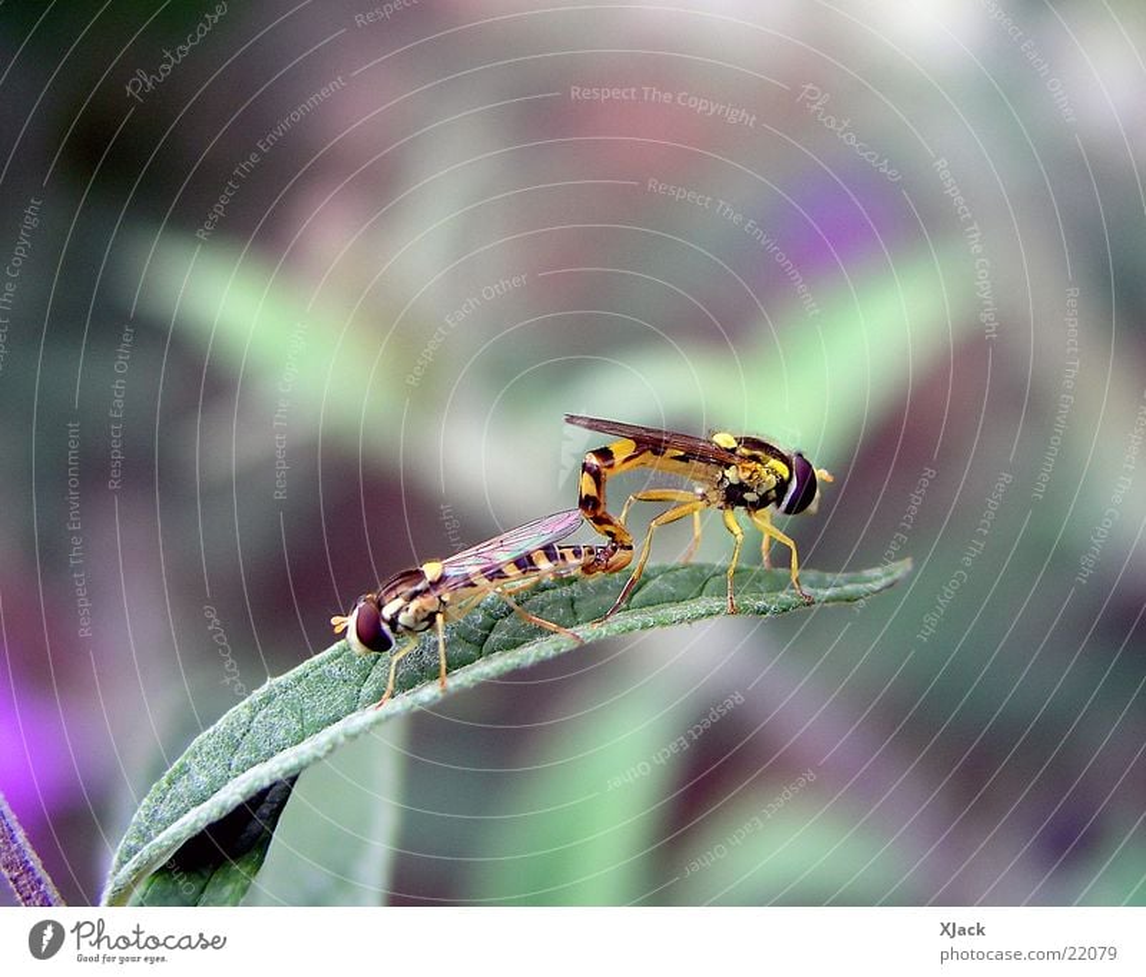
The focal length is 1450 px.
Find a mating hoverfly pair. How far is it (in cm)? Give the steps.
Location: (550, 560)
Edge pixels: (335, 629), (804, 457)
Span in pixels = sqrt((804 - 335)^2 + (629 - 457)^2) = 500 px
Real span ≈ 1.7 cm
Distance = focal length * real span / span in pixels = 1450 * 1.7 / 500 = 4.9 cm
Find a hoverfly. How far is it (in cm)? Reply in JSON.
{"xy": [466, 589], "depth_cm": 4.6}
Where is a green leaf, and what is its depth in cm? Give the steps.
Location: (472, 652)
Edge pixels: (116, 853), (907, 560)
Span in pixels = sqrt((907 - 116)^2 + (853 - 560)^2) = 844 px
Real span ≈ 2.4 cm
Distance = focal length * real span / span in pixels = 1450 * 2.4 / 844 = 4.1 cm
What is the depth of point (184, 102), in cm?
5.3
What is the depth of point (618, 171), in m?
0.05
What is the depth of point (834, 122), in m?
0.06
